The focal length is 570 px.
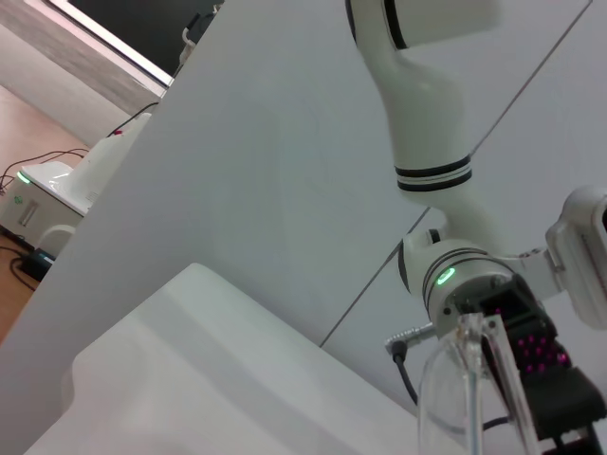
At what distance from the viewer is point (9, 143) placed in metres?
2.405

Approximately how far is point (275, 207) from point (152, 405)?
38.8cm

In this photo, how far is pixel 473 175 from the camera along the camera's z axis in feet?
2.516

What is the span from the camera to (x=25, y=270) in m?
1.623

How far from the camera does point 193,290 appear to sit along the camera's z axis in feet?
2.259

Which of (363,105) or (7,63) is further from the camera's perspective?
(7,63)

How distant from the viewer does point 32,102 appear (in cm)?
295.6

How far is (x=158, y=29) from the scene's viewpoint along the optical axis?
3586 mm

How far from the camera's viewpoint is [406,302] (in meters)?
0.798

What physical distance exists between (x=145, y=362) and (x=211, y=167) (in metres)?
0.355

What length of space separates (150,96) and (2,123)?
1079 millimetres

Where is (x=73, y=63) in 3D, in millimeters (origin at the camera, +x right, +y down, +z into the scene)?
(-1422, -997, 3488)

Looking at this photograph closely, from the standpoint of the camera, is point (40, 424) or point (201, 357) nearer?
point (201, 357)

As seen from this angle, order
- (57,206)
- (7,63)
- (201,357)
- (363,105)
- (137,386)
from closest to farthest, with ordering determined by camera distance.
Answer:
(137,386) < (201,357) < (363,105) < (57,206) < (7,63)

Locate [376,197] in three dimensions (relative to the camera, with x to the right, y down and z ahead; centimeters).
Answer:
(9.0, -4.3, 77.8)

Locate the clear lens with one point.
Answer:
(465, 389)

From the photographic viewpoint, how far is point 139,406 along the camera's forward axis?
43.5 cm

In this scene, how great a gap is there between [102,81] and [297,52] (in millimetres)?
3080
